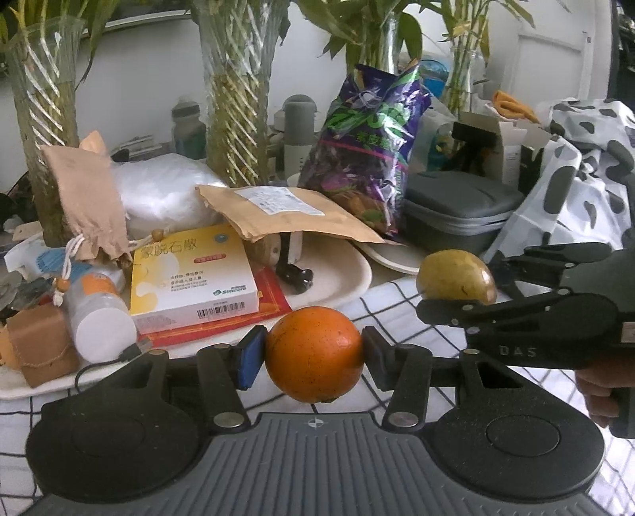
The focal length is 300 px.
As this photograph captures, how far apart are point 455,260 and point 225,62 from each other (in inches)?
11.45

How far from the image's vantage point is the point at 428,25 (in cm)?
73.9

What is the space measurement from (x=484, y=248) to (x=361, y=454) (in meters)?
0.340

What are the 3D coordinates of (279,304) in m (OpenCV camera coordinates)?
(-0.032, 0.036, 0.263)

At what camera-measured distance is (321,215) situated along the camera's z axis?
0.262 metres

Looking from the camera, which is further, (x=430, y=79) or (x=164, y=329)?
(x=430, y=79)

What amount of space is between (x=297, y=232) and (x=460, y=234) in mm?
179

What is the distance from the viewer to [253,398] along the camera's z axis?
0.194 metres

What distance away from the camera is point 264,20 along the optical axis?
0.739ft

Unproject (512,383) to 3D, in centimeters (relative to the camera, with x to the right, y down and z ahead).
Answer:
(6.0, 3.6, 7.0)

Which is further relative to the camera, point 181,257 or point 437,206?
point 437,206

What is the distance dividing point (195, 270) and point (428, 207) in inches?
10.14

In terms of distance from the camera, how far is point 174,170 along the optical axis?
0.304 meters

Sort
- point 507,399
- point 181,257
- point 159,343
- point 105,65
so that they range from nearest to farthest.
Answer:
point 507,399
point 159,343
point 181,257
point 105,65

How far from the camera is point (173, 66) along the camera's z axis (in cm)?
59.7

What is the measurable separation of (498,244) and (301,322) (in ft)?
0.970

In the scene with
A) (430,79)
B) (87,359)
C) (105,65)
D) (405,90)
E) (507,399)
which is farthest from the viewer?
(430,79)

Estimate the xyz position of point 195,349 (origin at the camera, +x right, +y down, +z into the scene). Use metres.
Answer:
(-0.091, 0.065, 0.205)

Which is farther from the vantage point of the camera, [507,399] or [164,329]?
[164,329]

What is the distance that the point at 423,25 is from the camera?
73.6cm

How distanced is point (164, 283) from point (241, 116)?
19.9cm

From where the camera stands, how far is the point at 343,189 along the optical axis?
33.1 centimetres

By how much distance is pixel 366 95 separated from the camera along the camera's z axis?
0.327 meters
